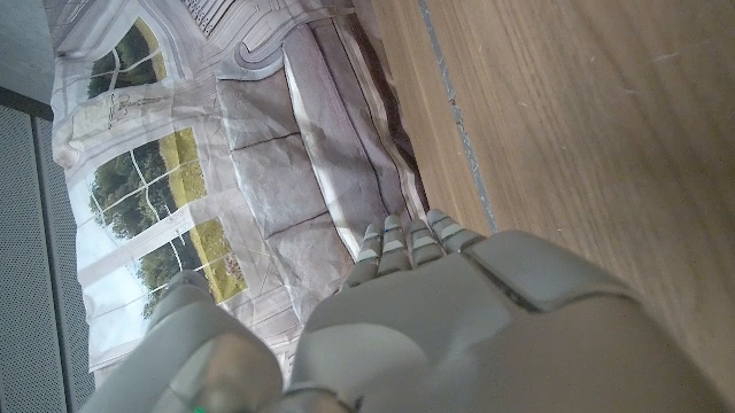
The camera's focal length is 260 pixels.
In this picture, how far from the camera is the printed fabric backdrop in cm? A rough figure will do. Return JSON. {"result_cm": 53}
